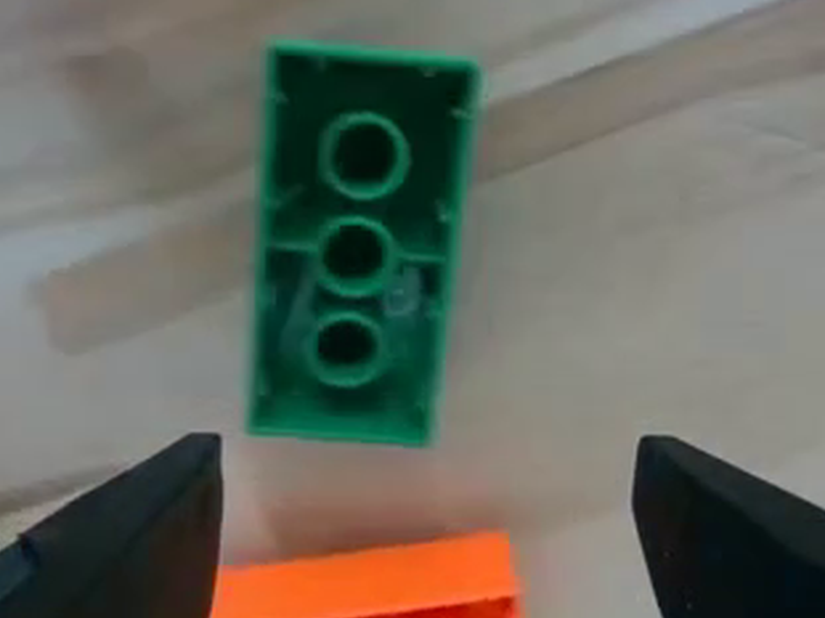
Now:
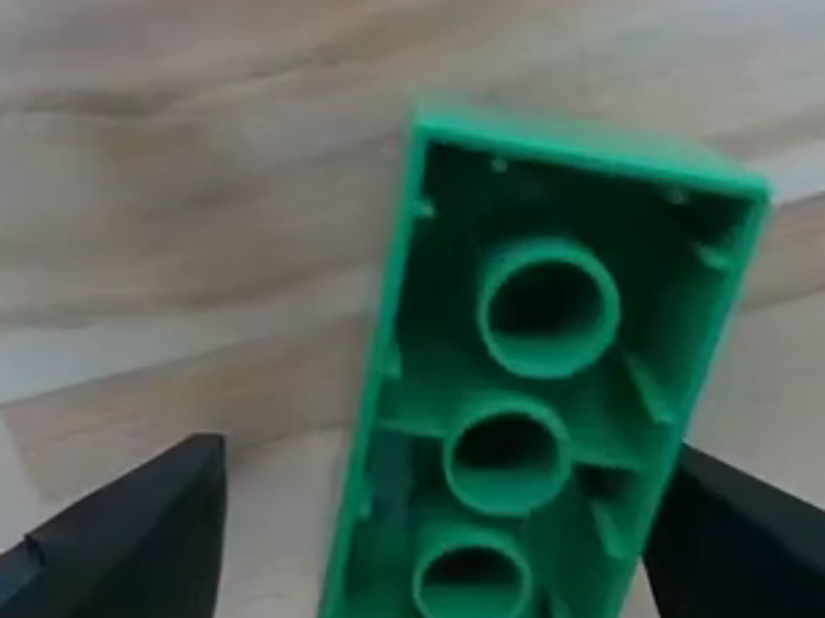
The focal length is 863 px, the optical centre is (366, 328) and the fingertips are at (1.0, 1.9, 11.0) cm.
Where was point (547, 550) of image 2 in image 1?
[395, 324]
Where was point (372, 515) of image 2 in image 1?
[276, 306]
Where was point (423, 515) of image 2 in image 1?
[309, 306]
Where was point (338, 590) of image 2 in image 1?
[260, 359]
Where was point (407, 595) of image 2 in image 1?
[306, 361]
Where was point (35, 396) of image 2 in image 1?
[53, 273]
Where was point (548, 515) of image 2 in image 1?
[390, 299]
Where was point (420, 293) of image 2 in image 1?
[287, 152]
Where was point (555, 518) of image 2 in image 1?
[399, 305]
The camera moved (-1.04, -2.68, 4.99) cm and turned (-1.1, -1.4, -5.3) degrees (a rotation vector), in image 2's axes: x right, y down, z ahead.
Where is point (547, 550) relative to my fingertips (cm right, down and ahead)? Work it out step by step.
In image 1: (395, 324)
Lens distortion: small
With the camera's turn undone = (395, 324) rotated by (1.1, 1.4, 5.3) degrees = (417, 311)
Parallax in y = 311 - 550 = -239 px
Pixels from centre = 311 - 328 = -17 px
Depth = (focal length · move down - pixels from centre · move ahead) / parallax = (863 · (-2.68) - (-17) · 4.99) / (-239) = (-2312.84 - (-84.83)) / (-239) = -2228.01 / (-239) = 9.3 cm
Right of the camera = (x - centre x) · depth / focal length = (547 - 366) · 9.3 / 863 = 2.0 cm
Down from the camera = (y - centre y) · depth / focal length = (550 - 328) · 9.3 / 863 = 2.4 cm
From the fingertips = (right, down, depth) - fingertips = (2.0, 2.4, 9.3) - (1.0, 1.9, 11.0) = (1.0, 0.5, -1.7) cm
Is that point where the fingertips would close? yes
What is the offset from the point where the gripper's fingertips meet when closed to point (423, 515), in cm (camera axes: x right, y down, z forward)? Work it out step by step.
In image 1: (309, 306)
Lens distortion: small
With the camera's turn undone = (309, 306) rotated by (1.1, 1.4, 5.3) degrees = (333, 285)
Parallax in y = 285 - 515 = -230 px
Pixels from centre = 285 - 328 = -43 px
Depth = (focal length · move down - pixels from centre · move ahead) / parallax = (863 · (-2.68) - (-43) · 4.99) / (-230) = (-2312.84 - (-214.57)) / (-230) = -2098.27 / (-230) = 9.1 cm
Right of the camera = (x - centre x) · depth / focal length = (423 - 366) · 9.1 / 863 = 0.6 cm
Down from the camera = (y - centre y) · depth / focal length = (515 - 328) · 9.1 / 863 = 2.0 cm
From the fingertips = (right, down, depth) - fingertips = (0.6, 2.0, 9.1) - (1.0, 1.9, 11.0) = (-0.4, 0.1, -1.9) cm
Is that point where the fingertips would close? yes
